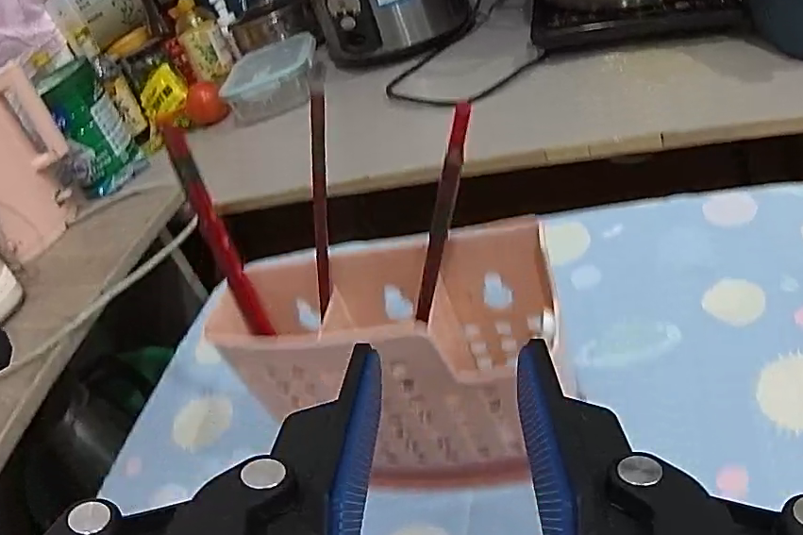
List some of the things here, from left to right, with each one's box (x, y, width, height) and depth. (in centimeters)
- red chopstick: [163, 126, 113, 210]; 32.3 cm
- red tomato: [184, 81, 45, 45]; 88.8 cm
- pink plastic utensil holder: [204, 218, 369, 269]; 29.5 cm
- clear plastic container: [220, 33, 95, 92]; 80.1 cm

